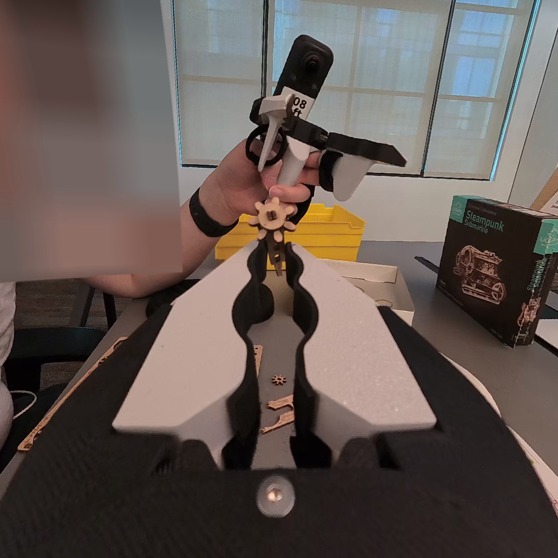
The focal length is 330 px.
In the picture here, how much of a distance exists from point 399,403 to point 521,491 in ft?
0.073

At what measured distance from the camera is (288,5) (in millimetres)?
2551

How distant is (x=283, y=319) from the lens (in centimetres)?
48.0

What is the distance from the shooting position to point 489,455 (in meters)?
0.060

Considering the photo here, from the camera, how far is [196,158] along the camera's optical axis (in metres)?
2.902

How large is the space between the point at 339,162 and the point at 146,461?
0.312 metres

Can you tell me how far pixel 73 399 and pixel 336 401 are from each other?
0.182 feet

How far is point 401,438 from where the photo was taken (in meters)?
0.063

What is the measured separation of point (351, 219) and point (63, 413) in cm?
70.0

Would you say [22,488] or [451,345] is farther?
[451,345]

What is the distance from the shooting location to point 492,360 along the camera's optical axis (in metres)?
0.408

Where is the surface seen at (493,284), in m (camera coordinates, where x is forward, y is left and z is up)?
(0.458, -0.303, -0.006)

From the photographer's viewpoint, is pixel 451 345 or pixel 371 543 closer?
pixel 371 543

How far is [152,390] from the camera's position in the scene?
72 mm

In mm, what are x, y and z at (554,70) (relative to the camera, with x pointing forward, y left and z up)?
(2730, -2379, 1801)

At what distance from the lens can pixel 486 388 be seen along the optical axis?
1.102 ft

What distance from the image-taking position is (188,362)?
0.256 feet

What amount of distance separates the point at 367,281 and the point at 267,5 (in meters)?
2.926

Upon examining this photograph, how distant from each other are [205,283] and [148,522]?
0.066 m

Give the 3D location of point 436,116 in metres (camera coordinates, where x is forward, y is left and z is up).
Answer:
(2.958, -1.464, 1.509)
